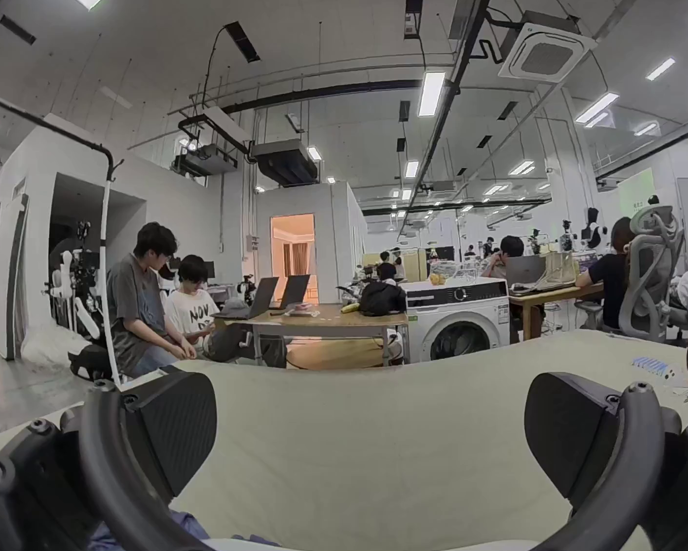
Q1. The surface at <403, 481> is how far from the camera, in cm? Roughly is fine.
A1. 42 cm

